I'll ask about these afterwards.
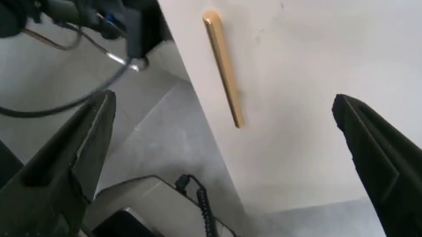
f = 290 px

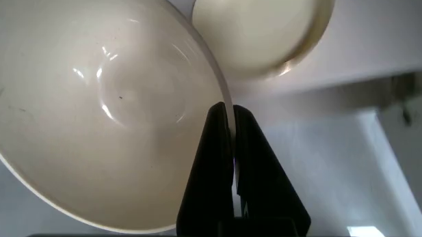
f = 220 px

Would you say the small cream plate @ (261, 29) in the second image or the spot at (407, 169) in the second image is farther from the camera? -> spot at (407, 169) in the second image
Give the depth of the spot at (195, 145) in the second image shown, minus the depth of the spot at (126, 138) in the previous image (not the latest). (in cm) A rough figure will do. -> -87
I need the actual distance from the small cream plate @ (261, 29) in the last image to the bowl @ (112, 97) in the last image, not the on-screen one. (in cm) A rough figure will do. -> 18
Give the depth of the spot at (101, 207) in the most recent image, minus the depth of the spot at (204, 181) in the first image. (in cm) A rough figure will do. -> -72
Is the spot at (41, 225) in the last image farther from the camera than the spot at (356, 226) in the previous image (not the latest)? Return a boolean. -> False
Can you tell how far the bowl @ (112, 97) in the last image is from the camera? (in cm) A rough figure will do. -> 18
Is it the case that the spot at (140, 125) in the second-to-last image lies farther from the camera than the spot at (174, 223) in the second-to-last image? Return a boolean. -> True
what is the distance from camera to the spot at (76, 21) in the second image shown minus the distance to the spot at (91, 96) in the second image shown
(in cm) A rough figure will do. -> -3
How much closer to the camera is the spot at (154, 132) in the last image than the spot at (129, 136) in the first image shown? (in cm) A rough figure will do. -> 86
